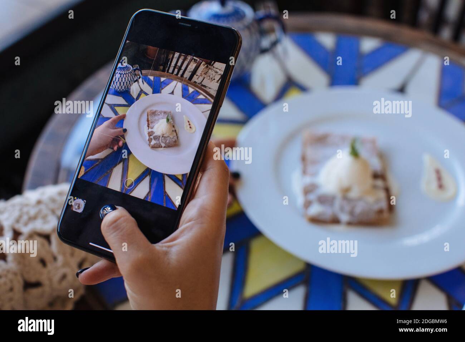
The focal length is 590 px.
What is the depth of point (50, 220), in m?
0.46
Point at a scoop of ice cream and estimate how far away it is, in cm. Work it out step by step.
Location: (347, 175)
Edge pixels: (319, 173), (372, 178)
Apparent size = sqrt((372 - 319)^2 + (178 - 173)^2) = 53 px
Real size: about 4.9 cm
Distance from the camera = focal length * real size / apparent size = 590 * 4.9 / 53 = 54.5 cm
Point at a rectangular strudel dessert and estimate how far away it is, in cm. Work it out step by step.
Location: (343, 180)
Edge pixels: (306, 131), (378, 224)
Apparent size = sqrt((378 - 306)^2 + (224 - 131)^2) = 118 px
Real size: about 10.8 cm
Distance from the camera = focal length * real size / apparent size = 590 * 10.8 / 118 = 54.0 cm
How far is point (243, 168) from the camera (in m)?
0.56
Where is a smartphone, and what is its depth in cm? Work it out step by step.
Location: (150, 126)
Edge pixels: (92, 253), (198, 20)
Apparent size = sqrt((198 - 92)^2 + (253 - 20)^2) = 256 px
Real size: about 16.1 cm
Distance from the camera = focal length * real size / apparent size = 590 * 16.1 / 256 = 37.1 cm
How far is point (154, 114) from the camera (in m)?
0.36
